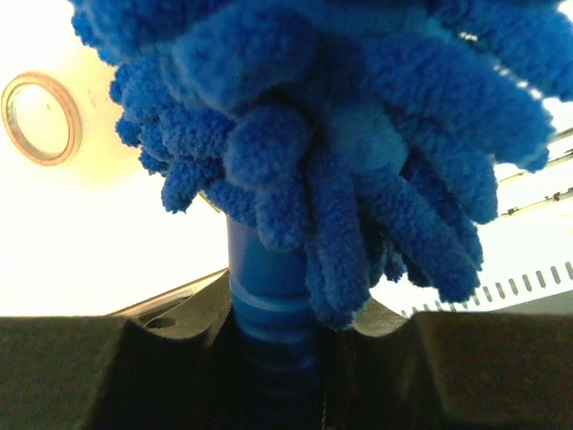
(1) The surface at (57, 278) and the surface at (415, 412): distance in cm?
Solution: 51.3 cm.
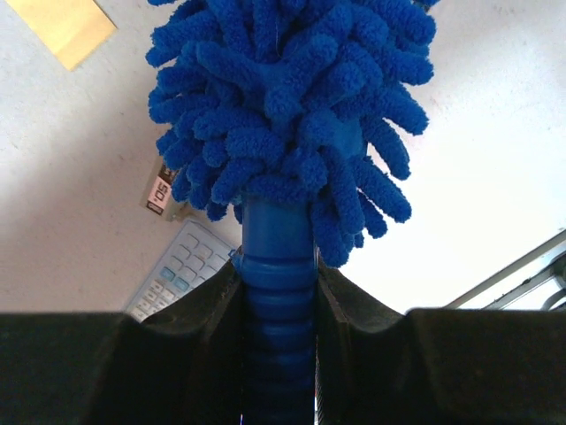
(2) The surface at (427, 142) and the surface at (485, 401): distance in cm?
Solution: 25.3 cm.
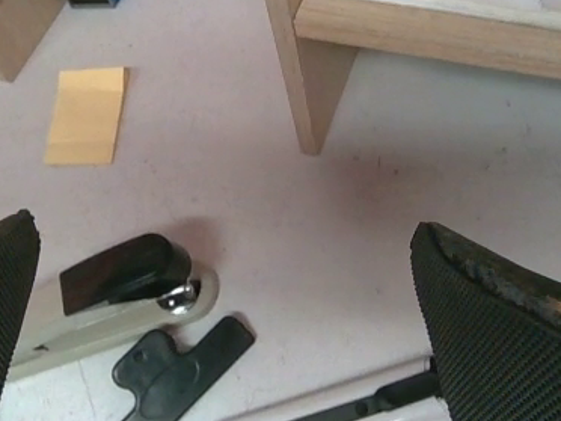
(3) The surface at (332, 157) and the surface at (294, 399): distance in cm?
Solution: 14.4 cm.
